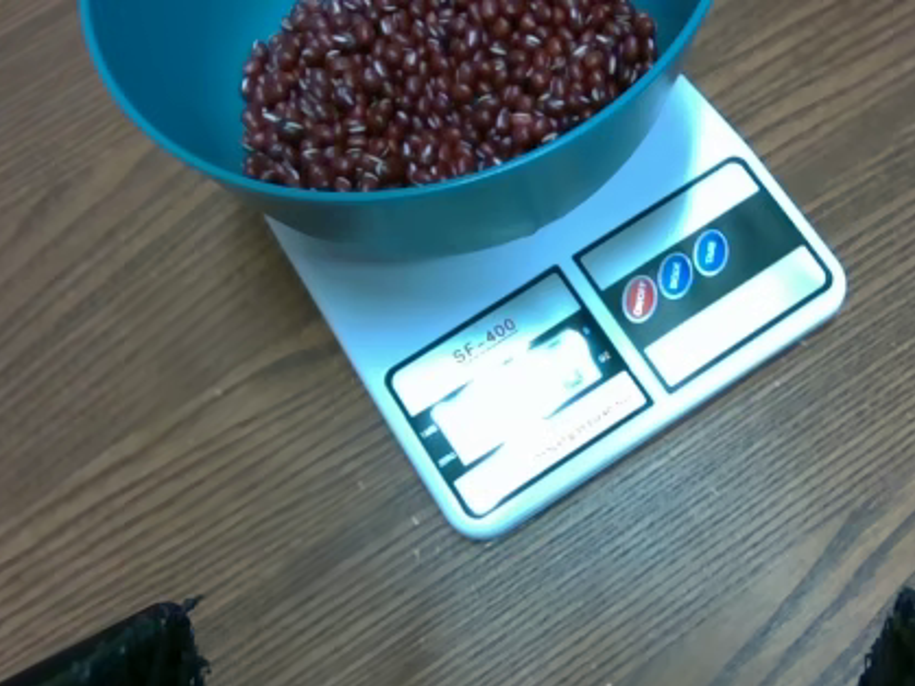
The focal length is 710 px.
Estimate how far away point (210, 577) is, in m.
0.234
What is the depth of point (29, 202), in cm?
28.6
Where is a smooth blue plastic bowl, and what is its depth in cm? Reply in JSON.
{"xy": [167, 44], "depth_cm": 20.3}
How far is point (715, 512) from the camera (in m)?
0.227
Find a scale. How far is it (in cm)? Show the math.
Pixel: (536, 348)
Edges: (368, 390), (747, 148)
Size in the image = √((747 − 368)² + (390 − 148)²) = 450 px
Actual size ≈ 15.1 cm
Distance = focal length × actual size ÷ size in the image = 710 × 15.1 ÷ 450 = 23.8 cm
